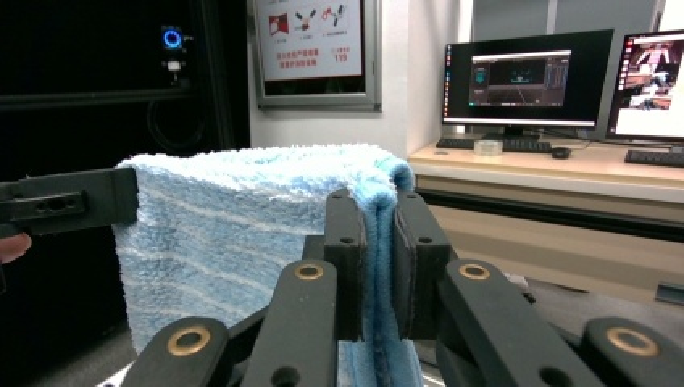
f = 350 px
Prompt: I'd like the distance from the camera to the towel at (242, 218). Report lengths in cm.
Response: around 12.9 centimeters

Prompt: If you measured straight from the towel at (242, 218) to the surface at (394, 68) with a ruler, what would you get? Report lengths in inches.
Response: around 49.9 inches

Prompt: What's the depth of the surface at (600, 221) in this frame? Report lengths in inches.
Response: around 31.8 inches

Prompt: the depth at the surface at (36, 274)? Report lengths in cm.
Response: around 119.5 centimeters

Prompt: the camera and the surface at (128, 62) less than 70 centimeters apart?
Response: no

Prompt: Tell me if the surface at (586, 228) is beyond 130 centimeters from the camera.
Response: no

